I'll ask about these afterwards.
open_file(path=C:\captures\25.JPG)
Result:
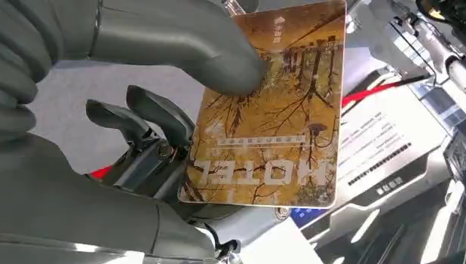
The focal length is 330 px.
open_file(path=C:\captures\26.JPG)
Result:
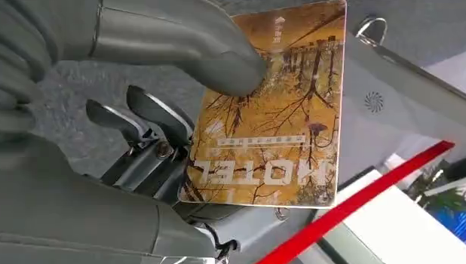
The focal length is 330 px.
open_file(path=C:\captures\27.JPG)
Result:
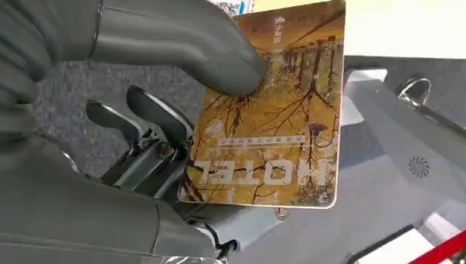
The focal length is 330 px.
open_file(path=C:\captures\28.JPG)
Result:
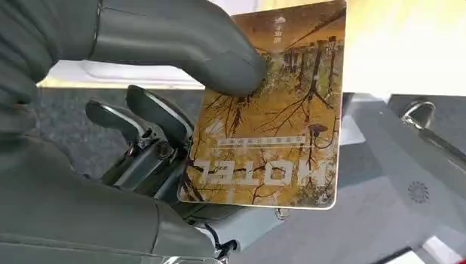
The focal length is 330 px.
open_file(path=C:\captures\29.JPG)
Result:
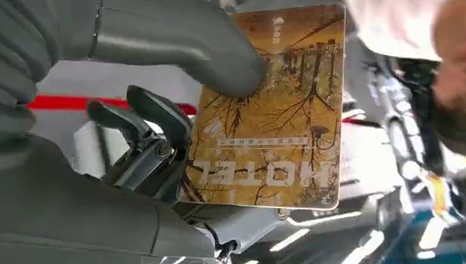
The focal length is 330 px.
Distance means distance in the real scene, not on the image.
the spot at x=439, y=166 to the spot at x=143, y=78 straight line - 257 cm
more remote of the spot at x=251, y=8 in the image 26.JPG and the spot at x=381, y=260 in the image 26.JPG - the spot at x=381, y=260 in the image 26.JPG
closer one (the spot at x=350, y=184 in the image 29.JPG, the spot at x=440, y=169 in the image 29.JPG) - the spot at x=440, y=169 in the image 29.JPG
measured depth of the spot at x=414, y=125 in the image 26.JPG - 124 cm
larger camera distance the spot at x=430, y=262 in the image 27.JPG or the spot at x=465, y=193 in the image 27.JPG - the spot at x=465, y=193 in the image 27.JPG
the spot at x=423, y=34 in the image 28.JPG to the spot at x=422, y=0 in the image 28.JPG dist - 4 cm
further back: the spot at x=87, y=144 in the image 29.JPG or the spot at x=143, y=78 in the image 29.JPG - the spot at x=87, y=144 in the image 29.JPG
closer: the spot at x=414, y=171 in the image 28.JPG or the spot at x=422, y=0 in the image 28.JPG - the spot at x=422, y=0 in the image 28.JPG
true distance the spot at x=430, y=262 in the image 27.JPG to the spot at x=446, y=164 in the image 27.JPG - 44 cm
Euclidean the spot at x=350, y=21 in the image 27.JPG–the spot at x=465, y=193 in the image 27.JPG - 117 cm
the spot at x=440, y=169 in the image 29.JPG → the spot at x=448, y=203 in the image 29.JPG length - 22 cm
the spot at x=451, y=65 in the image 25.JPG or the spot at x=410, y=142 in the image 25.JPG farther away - the spot at x=410, y=142 in the image 25.JPG
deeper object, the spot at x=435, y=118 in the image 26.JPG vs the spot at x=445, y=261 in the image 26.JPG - the spot at x=445, y=261 in the image 26.JPG
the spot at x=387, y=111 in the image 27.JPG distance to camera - 142 cm
